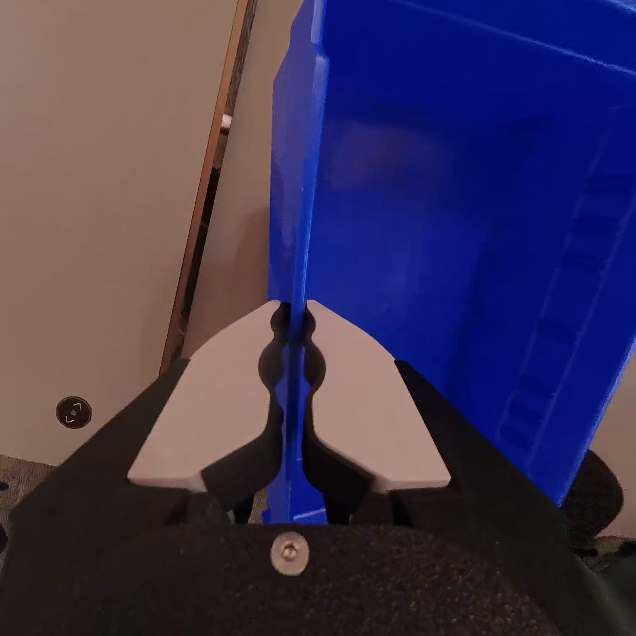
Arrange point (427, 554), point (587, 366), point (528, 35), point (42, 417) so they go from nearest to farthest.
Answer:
1. point (427, 554)
2. point (528, 35)
3. point (587, 366)
4. point (42, 417)

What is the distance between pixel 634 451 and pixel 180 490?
628 millimetres

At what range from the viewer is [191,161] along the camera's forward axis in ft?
1.012

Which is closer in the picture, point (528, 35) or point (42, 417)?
point (528, 35)

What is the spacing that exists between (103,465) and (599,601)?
64.0 centimetres

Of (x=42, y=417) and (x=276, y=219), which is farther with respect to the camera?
(x=42, y=417)

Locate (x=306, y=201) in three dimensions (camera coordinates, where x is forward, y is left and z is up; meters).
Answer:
(0.109, 0.005, 0.038)

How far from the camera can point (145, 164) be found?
11.97 inches

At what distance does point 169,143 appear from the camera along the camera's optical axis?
305mm

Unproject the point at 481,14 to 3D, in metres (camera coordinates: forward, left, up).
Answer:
(0.140, -0.064, 0.121)

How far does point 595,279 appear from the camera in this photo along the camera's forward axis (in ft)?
0.672

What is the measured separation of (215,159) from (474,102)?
275mm

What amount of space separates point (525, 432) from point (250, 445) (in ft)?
0.801

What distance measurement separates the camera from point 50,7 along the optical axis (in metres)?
0.283

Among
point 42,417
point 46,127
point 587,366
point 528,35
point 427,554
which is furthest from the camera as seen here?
point 42,417

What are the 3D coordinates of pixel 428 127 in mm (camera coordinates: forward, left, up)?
(212, -67, 118)

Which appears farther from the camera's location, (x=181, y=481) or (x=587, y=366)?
(x=587, y=366)

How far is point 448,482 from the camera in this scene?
6.5 cm

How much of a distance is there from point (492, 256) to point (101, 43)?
0.385 metres

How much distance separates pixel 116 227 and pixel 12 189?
101 mm

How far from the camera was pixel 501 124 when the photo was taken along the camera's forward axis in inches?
8.80

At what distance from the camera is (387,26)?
147 mm

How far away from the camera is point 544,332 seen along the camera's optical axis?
22.9cm
